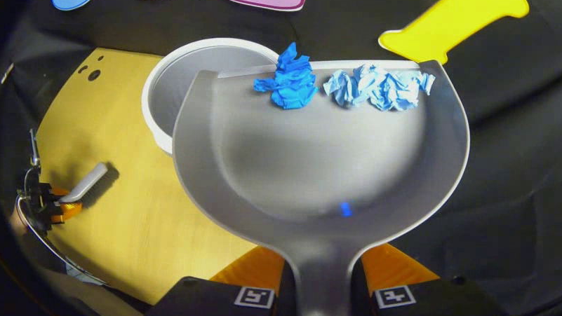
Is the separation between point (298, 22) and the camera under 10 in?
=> no
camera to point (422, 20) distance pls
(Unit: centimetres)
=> I'd say 23.3 cm.
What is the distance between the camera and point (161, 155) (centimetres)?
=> The camera is 46.8 cm from point (161, 155).
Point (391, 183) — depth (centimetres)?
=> Roughly 14.2 cm from the viewpoint.
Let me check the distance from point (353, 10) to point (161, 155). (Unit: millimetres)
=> Roughly 507 mm.
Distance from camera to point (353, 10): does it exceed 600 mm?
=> no
